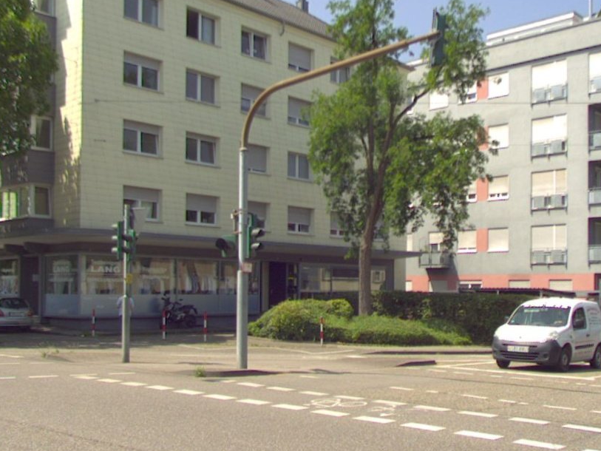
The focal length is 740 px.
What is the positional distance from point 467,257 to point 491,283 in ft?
9.20

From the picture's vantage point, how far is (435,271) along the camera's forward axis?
180 ft

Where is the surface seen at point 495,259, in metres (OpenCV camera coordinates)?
(14.10, 2.41, 52.86)

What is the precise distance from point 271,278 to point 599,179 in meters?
24.9

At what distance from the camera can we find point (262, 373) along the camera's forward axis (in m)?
17.5

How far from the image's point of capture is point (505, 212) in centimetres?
5255

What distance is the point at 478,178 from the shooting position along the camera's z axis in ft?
91.7

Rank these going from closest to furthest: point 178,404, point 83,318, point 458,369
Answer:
point 178,404, point 458,369, point 83,318

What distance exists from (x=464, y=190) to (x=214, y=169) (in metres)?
12.8

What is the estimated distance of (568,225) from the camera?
49.2 metres

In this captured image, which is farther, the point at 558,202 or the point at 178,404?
the point at 558,202

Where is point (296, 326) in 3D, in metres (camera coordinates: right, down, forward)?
(-0.13, 3.57, 26.73)

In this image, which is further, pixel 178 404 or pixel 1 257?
pixel 1 257

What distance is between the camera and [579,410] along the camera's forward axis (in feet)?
37.1

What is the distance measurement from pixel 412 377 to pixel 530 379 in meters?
2.88

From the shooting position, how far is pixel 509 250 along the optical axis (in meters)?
52.0

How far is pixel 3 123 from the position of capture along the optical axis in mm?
25235

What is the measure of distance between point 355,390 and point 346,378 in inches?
129

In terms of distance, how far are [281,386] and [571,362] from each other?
7.69 meters

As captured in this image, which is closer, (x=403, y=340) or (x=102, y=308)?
(x=403, y=340)

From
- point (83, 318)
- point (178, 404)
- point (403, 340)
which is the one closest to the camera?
point (178, 404)

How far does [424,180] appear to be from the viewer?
29.5 m

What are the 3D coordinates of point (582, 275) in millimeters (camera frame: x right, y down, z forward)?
(18642, 3220, 48170)
